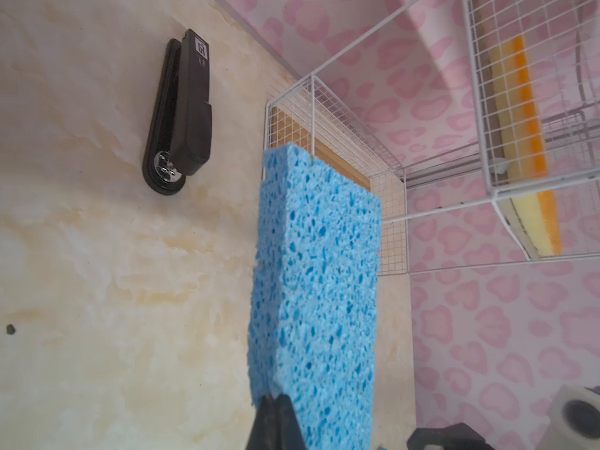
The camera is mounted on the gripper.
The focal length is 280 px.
**Question:** How far apart are the light-blue sponge at 316,282 and the black stapler at 182,113 in real space, point to point? In meters, please.
**Answer:** About 0.206m.

**Question:** Longest side of the black stapler at 182,113 — how long? In meters, please.
**Answer:** About 0.154m.

